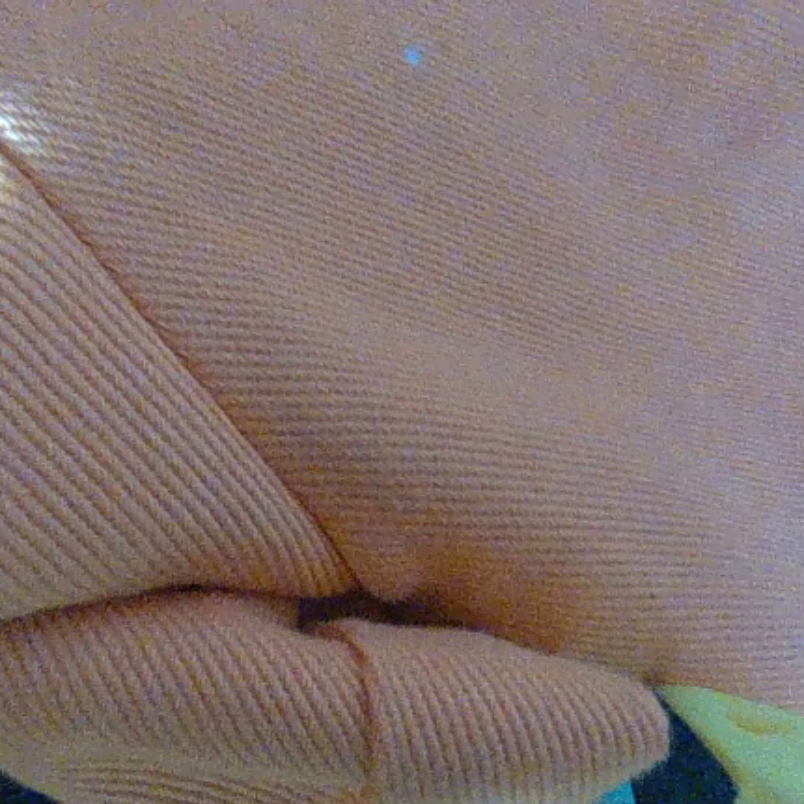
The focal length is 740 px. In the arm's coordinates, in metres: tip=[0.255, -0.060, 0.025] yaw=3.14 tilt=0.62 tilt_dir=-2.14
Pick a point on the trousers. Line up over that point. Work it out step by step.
Trousers: at (487, 730)
Where the gripper would land: (345, 676)
Offset right in the picture ≈ 0.007 m
Offset up in the picture ≈ 0.000 m
Picture right, in the arm's axes = (cos(yaw), sin(yaw)) = (cos(3.14), sin(3.14)) = (-1.000, 0.002)
Picture up, in the arm's axes = (-sin(yaw), cos(yaw)) = (-0.002, -1.000)
Move = offset right * picture right + offset up * picture up = 0.007 * (-1.000, 0.002) + 0.000 * (-0.002, -1.000) = (-0.007, 0.000) m
Target = tip + move = (0.255, -0.060) + (-0.007, 0.000) = (0.248, -0.060) m
Distance to move = sqrt((-0.007)^2 + 0.000^2) = 0.007 m
Lined up before moving (within 0.02 m)? 0.007 < 0.02, so yes
